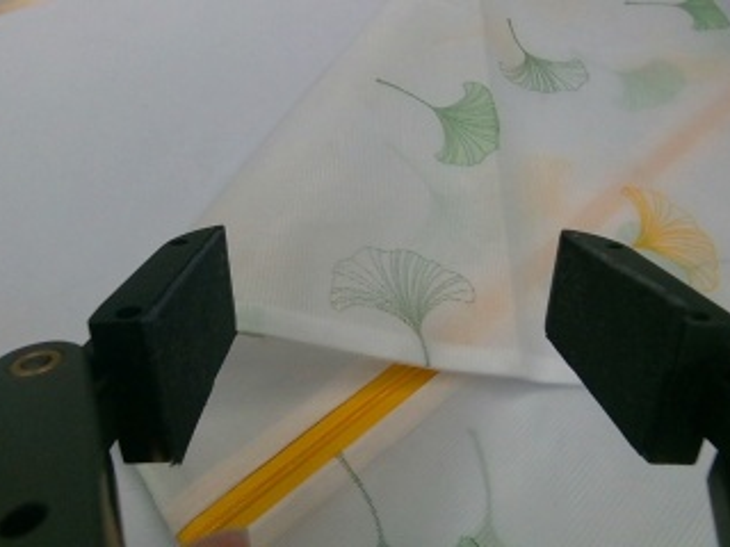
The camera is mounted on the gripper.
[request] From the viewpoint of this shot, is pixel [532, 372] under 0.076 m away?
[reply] No
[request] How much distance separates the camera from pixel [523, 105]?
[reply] 0.251 m
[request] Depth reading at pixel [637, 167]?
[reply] 0.229 m
